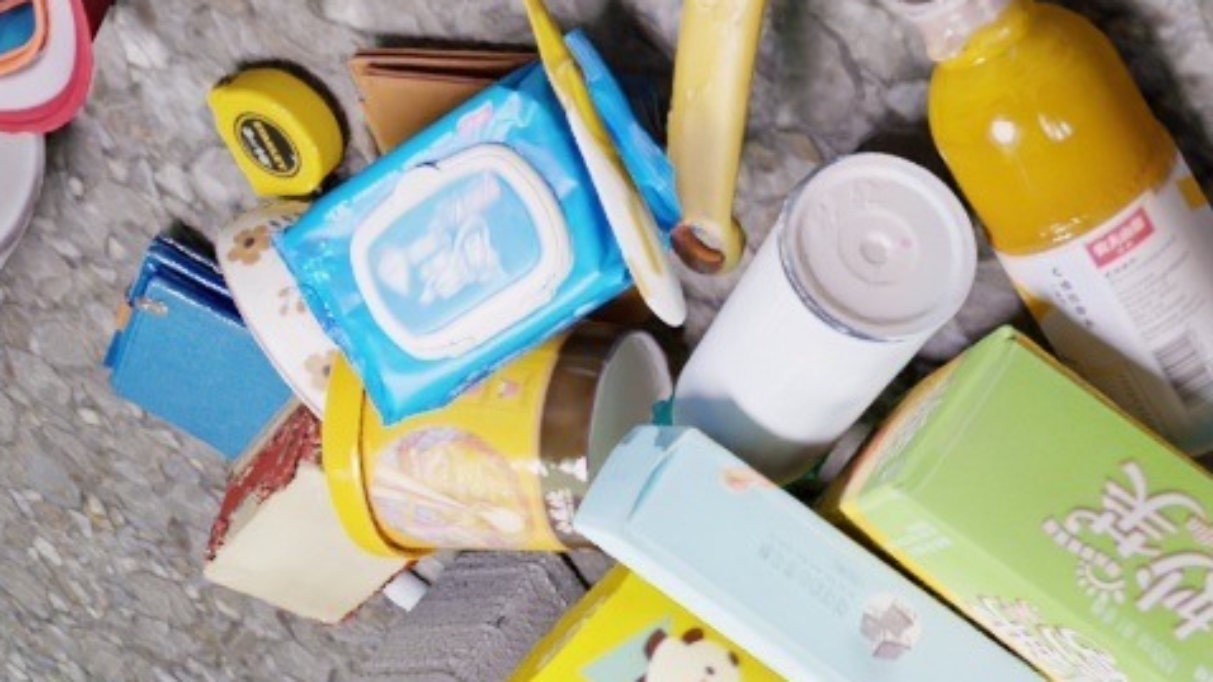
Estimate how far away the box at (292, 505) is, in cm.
115.5
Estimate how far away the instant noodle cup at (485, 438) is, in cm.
97.1
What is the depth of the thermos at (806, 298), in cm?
86.2
